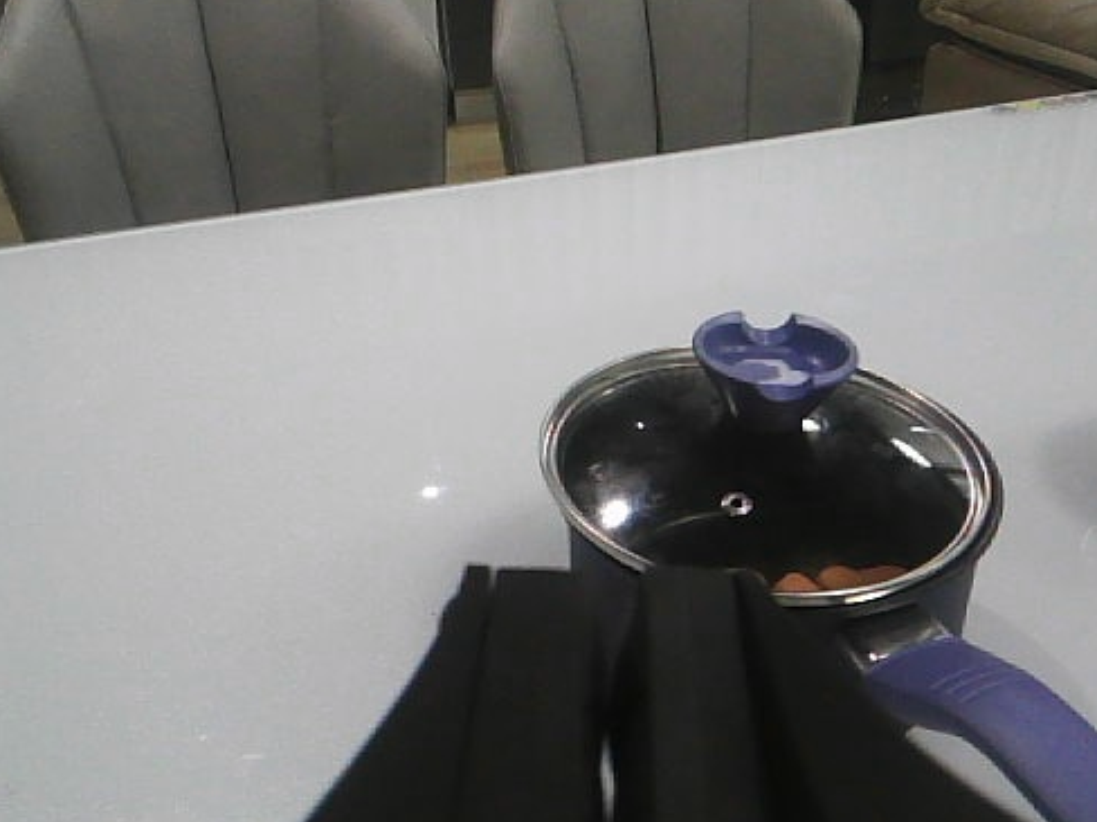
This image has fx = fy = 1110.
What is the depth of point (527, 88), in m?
1.254
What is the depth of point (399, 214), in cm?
88.4
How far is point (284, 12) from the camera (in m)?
1.237
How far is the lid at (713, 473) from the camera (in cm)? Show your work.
Real size ≈ 16.7 cm
Edge pixels: (543, 454), (996, 506)
Size in the image = √((996 − 543)² + (506 − 454)²) = 456 px
Distance from the camera = focal length × real size / size in the image = 1110 × 16.7 / 456 = 40.7 cm
